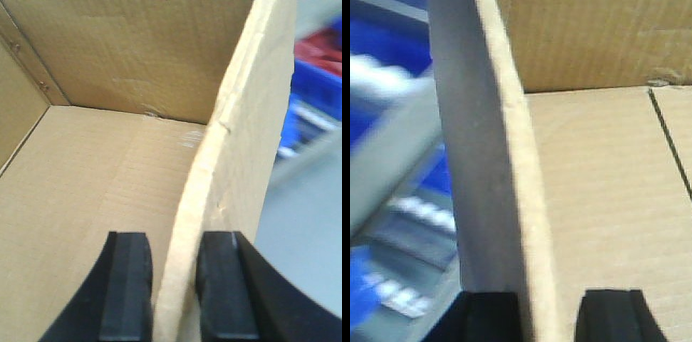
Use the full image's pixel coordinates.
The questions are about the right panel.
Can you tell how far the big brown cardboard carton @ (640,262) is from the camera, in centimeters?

Approx. 30.2cm.

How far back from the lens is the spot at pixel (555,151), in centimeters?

Approx. 33.3cm.

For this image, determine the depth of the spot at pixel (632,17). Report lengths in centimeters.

Approx. 30.7cm.

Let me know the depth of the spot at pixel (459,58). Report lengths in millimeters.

Approx. 162mm.

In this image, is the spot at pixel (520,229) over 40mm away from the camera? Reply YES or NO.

YES.

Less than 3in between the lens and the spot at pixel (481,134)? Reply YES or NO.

NO.

